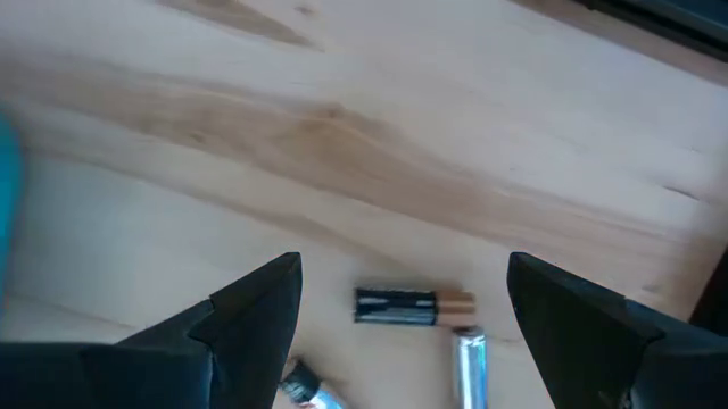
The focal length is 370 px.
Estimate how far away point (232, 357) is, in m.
0.064
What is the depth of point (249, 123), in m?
0.136
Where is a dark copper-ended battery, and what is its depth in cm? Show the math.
Pixel: (403, 307)
Endpoints: (355, 306), (475, 309)
Span in pixels = sqrt((475 - 355)^2 + (309 - 306)^2) = 120 px
Physical span ≈ 5.0 cm
Depth = focal length * physical span / span in pixels = 370 * 5.0 / 120 = 15.4 cm
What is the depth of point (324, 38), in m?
0.131
